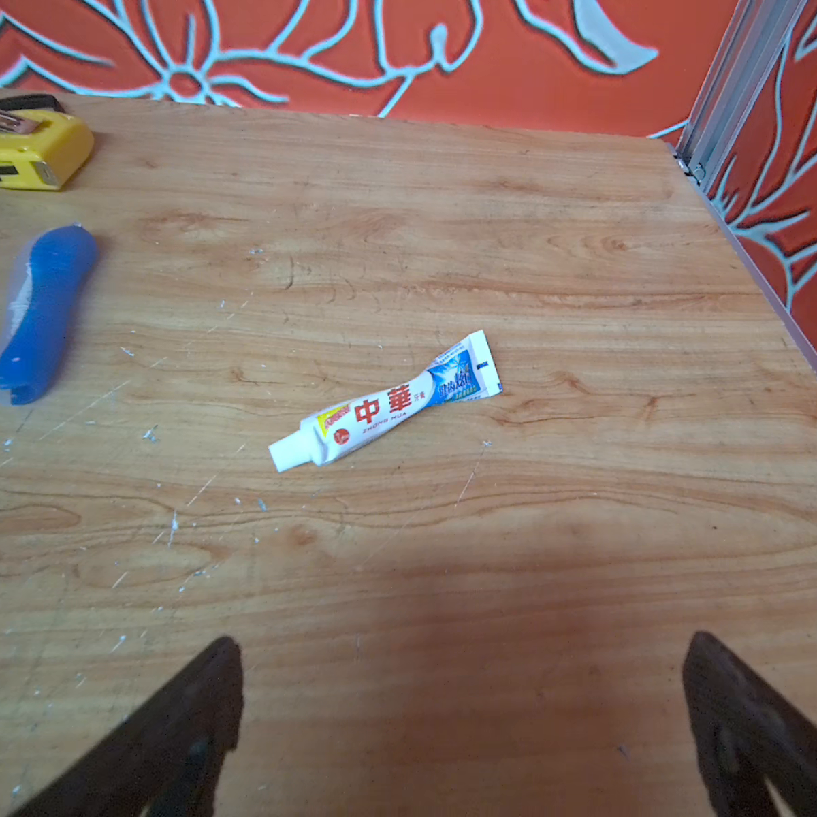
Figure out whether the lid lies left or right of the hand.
I'm going with left.
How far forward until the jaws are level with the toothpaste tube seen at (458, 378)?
About 12.5 cm.
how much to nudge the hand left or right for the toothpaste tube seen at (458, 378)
0.4 cm to the left, roughly.
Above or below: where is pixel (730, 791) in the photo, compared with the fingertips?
Pixel (730, 791) appears below the fingertips in the photo.
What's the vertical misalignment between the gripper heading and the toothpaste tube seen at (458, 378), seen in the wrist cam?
That's 0.4 cm up, gripper frame.
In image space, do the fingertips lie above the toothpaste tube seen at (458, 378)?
No.
